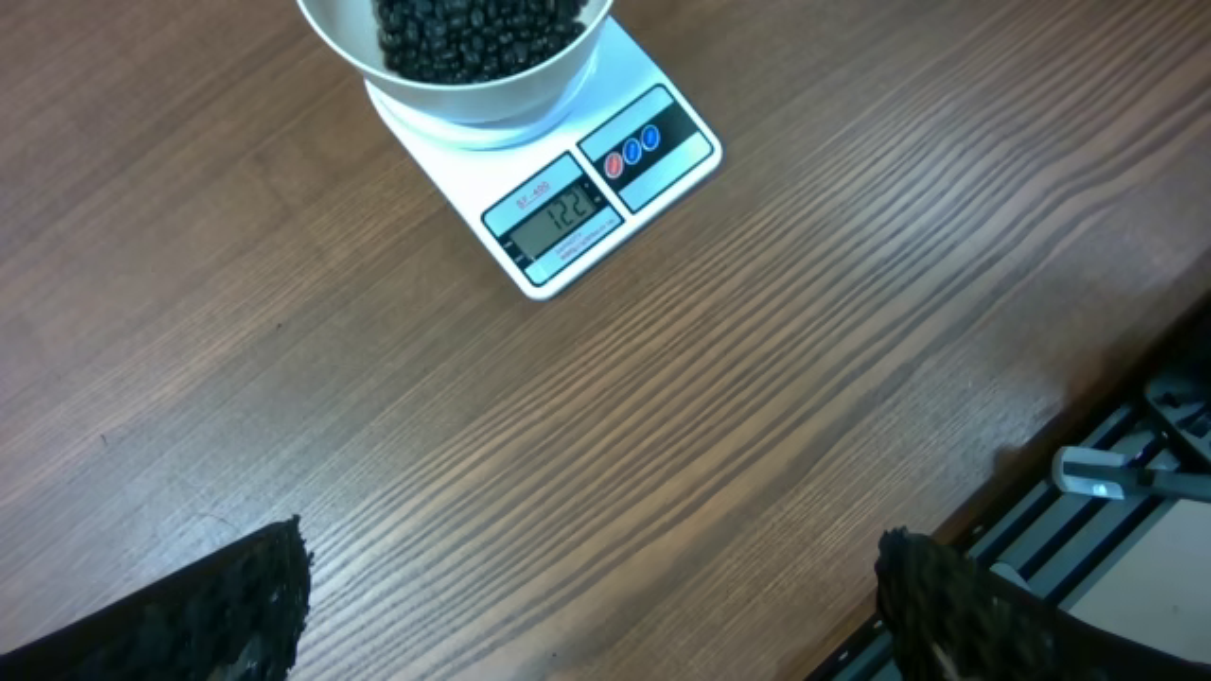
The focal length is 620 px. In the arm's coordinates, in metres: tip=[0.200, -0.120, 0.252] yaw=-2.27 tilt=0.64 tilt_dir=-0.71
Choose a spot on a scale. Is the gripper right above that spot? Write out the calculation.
Scale: at (566, 199)
Where the gripper would land: (602, 483)
Offset right in the picture ≈ -0.023 m
Offset up in the picture ≈ 0.165 m
Picture right, in the arm's axes = (cos(yaw), sin(yaw)) = (cos(-2.27), sin(-2.27)) = (-0.644, -0.765)
Picture up, in the arm's axes = (-sin(yaw), cos(yaw)) = (0.765, -0.644)
Move = offset right * picture right + offset up * picture up = -0.023 * (-0.644, -0.765) + 0.165 * (0.765, -0.644) = (0.141, -0.089) m
Target = tip + move = (0.200, -0.120) + (0.141, -0.089) = (0.341, -0.209) m
Length of the move = sqrt(0.141^2 + (-0.089)^2) = 0.167 m
Lined up (within 0.02 m)? 0.167 >= 0.02, so no
